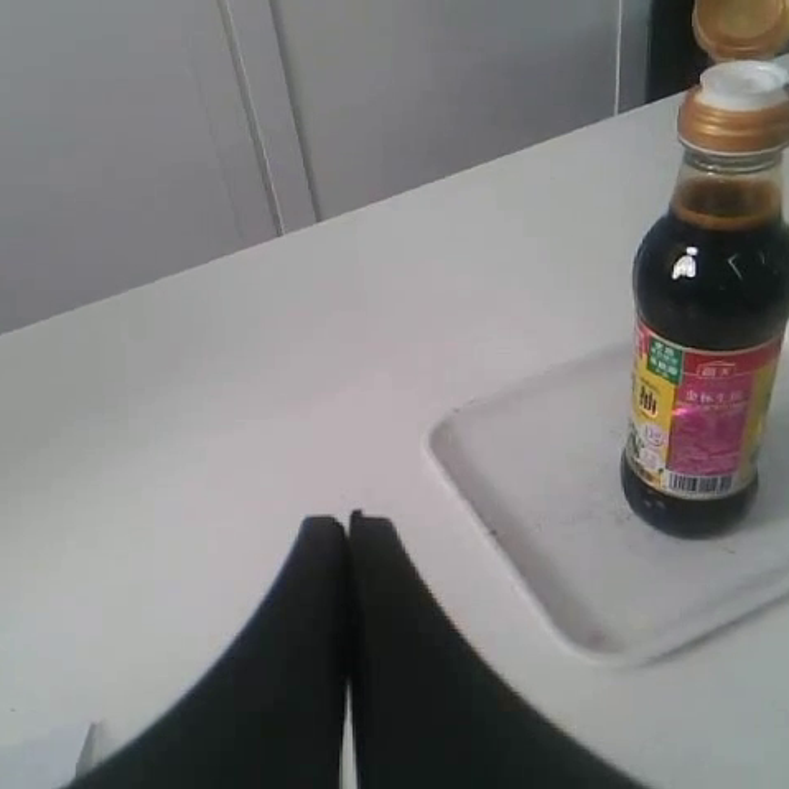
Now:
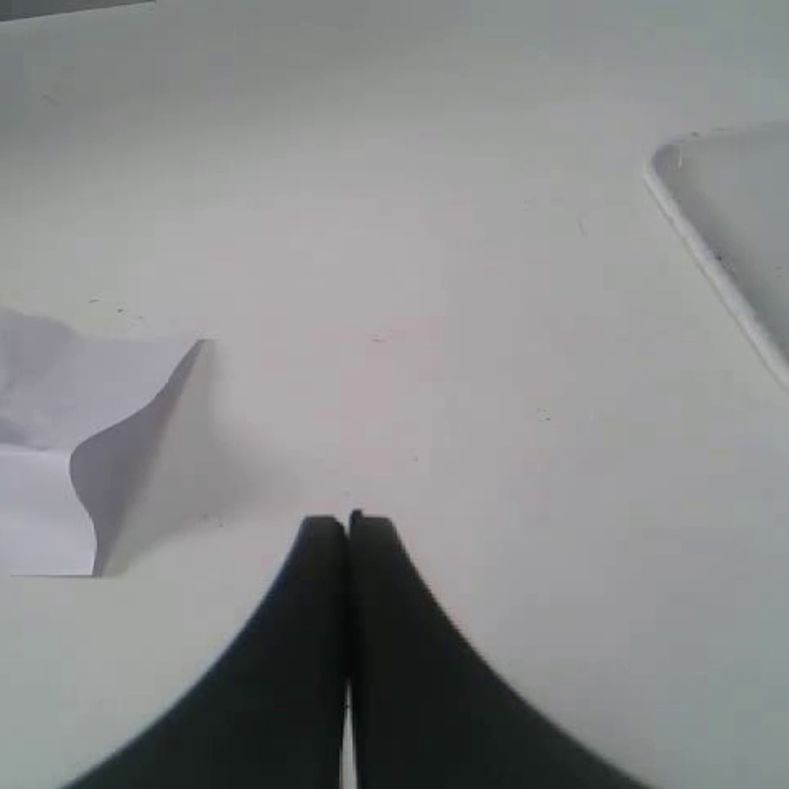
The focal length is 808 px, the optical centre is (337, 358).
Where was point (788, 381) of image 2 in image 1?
[559, 643]
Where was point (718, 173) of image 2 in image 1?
[480, 439]
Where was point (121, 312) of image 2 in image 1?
[14, 710]
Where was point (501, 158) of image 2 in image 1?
[313, 457]
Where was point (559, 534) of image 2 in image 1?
out of view
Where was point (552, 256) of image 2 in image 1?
hidden
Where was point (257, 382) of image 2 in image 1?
hidden
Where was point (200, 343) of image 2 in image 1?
[92, 728]
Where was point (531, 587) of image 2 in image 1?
out of view
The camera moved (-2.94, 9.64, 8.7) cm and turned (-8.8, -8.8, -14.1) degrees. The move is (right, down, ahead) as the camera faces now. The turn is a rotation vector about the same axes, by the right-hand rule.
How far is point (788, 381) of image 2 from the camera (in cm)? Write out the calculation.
Same point in image 1: (559, 643)
Lens distortion: small
Without the rotation = (559, 643) rotated by (8.8, 8.8, 14.1) degrees = (621, 581)
Parallax in y = 581 - 381 = 200 px
Pixels from centre = 581 - 358 = 223 px
Depth = (focal length × move down - pixels from centre × move ahead) / parallax = (808 × 9.64 - 223 × 8.7) / 200 = (7789.12 - 1940.1) / 200 = 5849.02 / 200 = 29.2 cm
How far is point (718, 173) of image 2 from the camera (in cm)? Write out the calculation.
Same point in image 1: (480, 439)
Lens distortion: small
Without the rotation = (480, 439) rotated by (8.8, 8.8, 14.1) degrees = (600, 365)
Parallax in y = 365 - 173 = 192 px
Pixels from centre = 365 - 358 = 7 px
Depth = (focal length × move down - pixels from centre × move ahead) / parallax = (808 × 9.64 - 7 × 8.7) / 192 = (7789.12 - 60.9) / 192 = 7728.22 / 192 = 40.3 cm
